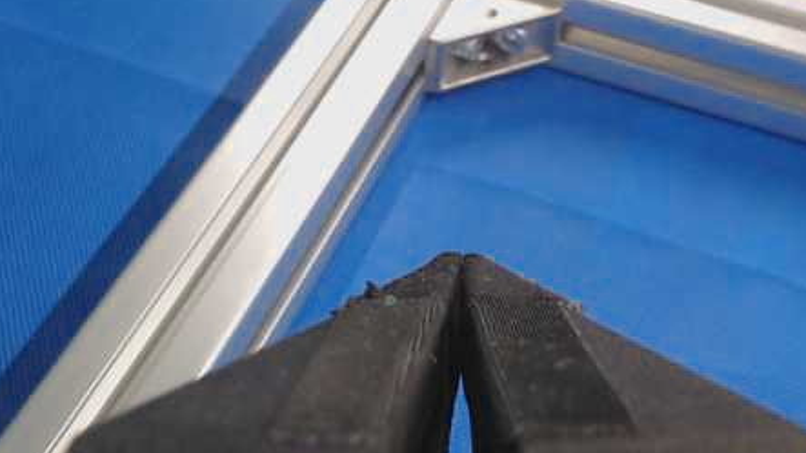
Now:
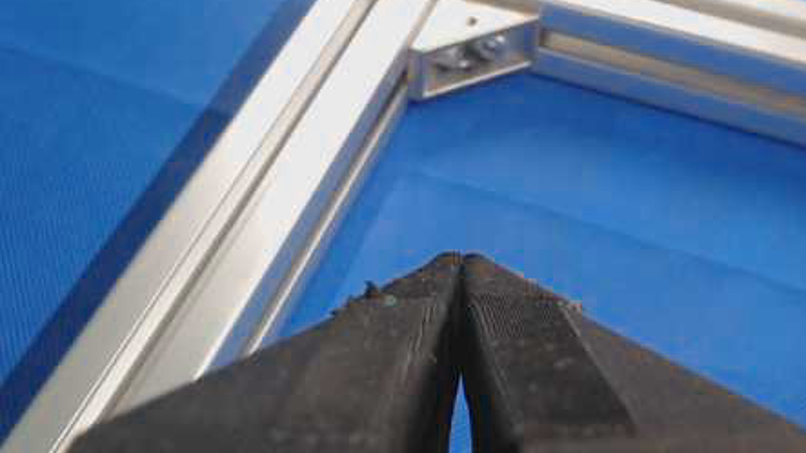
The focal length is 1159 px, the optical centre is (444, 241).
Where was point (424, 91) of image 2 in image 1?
[442, 84]
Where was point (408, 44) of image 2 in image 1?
[426, 35]
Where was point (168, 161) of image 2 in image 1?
[179, 148]
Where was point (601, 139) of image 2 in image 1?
[621, 136]
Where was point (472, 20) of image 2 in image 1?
[492, 12]
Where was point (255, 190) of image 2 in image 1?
[268, 179]
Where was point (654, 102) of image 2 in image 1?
[675, 100]
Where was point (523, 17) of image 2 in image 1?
[544, 10]
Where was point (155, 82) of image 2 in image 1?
[167, 69]
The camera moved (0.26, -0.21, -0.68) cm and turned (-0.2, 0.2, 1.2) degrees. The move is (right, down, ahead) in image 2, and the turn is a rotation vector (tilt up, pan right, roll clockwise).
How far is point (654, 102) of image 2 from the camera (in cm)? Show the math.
Match in image 1: (675, 100)
Lens distortion: small
Corrected for the turn = (675, 100) rotated by (0.2, -0.2, -1.2) degrees = (668, 91)
Disparity in x = 668 - 654 = 14 px
Pixels from centre = 668 - 444 = 224 px
Depth = (focal length · move right - pixels from centre · move ahead) / disparity = (1159 · 0.26 - 224 · (-0.68)) / 14 = (301.34 - (-152.32)) / 14 = 453.66 / 14 = 32.4 cm
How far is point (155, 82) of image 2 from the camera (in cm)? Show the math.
Match in image 1: (167, 69)
Lens distortion: small
Corrected for the turn = (167, 69) rotated by (0.2, -0.2, -1.2) degrees = (159, 71)
Disparity in y = 71 - 82 = -11 px
Pixels from centre = 71 - 241 = -170 px
Depth = (focal length · move down - pixels from centre · move ahead) / disparity = (1159 · (-0.21) - (-170) · (-0.68)) / (-11) = (-243.39 - 115.6) / (-11) = -358.99 / (-11) = 32.6 cm
